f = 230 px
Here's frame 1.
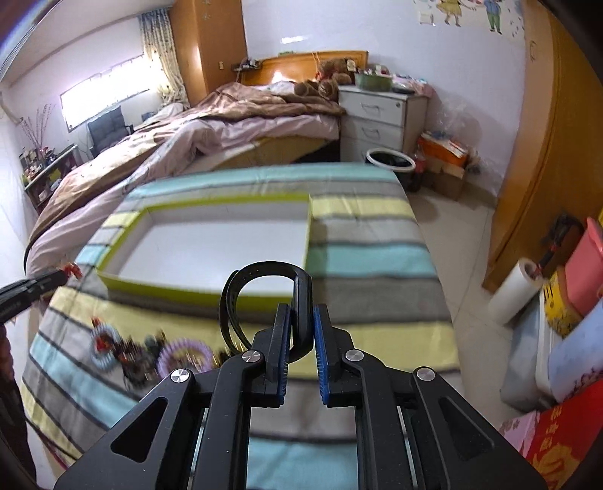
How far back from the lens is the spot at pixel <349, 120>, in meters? ~1.113 m
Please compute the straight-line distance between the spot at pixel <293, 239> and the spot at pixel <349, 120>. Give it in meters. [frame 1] ~1.138 m
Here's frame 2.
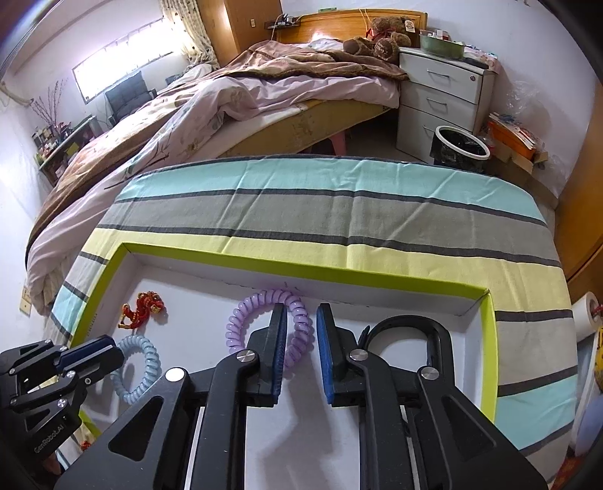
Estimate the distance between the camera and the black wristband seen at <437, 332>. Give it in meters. ~0.103 m
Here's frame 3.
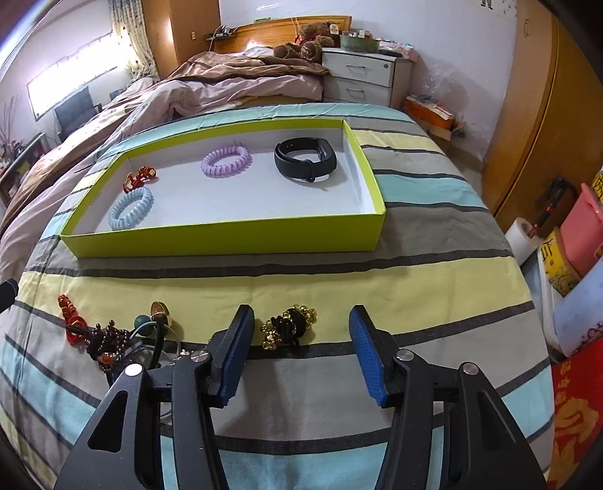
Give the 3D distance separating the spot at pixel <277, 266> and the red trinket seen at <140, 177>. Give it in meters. ~0.204 m
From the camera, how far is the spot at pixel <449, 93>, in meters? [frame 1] ~0.930 m
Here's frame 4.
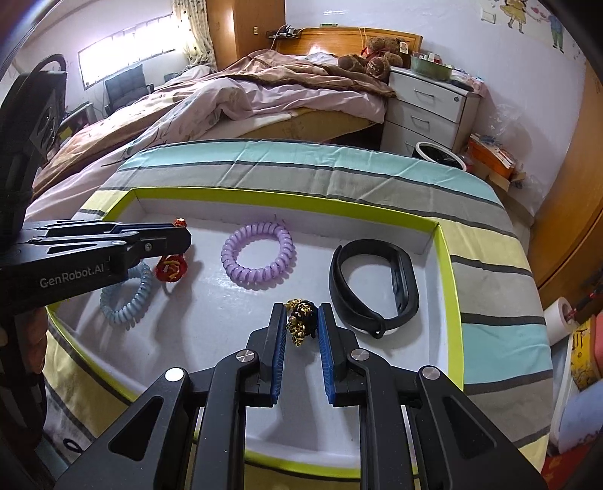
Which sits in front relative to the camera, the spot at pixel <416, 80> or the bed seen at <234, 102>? the bed seen at <234, 102>
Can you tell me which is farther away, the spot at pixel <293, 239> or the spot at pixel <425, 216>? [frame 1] the spot at pixel <425, 216>
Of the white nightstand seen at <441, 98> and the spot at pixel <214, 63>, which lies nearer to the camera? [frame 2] the white nightstand seen at <441, 98>
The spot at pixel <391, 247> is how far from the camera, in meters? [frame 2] ~0.158 m
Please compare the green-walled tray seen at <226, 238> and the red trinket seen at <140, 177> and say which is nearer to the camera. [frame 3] the green-walled tray
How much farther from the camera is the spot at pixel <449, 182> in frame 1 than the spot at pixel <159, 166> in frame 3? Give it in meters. 0.889 m
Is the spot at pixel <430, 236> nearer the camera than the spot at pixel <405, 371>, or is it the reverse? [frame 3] the spot at pixel <405, 371>
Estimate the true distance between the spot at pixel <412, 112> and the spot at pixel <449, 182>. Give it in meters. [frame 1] ~0.469 m
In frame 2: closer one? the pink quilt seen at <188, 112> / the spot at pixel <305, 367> the spot at pixel <305, 367>
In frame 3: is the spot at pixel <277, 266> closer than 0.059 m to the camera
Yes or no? no
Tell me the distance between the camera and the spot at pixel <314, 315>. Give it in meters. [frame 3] ~0.125 m
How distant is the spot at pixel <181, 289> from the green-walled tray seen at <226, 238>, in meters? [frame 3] ~0.047 m
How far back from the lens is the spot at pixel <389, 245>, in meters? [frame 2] ~0.160 m
